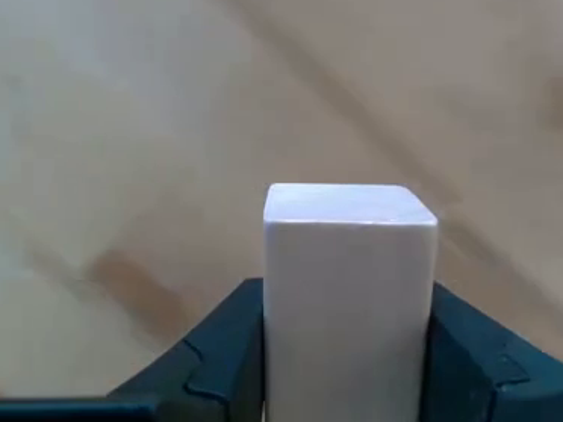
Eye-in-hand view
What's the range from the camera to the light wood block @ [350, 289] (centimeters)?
about 8.0 centimeters
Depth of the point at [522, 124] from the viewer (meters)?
about 0.133 meters
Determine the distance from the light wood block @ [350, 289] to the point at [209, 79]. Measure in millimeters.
about 74 millimeters
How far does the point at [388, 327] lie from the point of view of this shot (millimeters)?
about 82 millimeters
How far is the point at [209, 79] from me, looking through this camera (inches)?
about 5.1 inches
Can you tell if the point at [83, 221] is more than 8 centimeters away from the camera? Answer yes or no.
yes
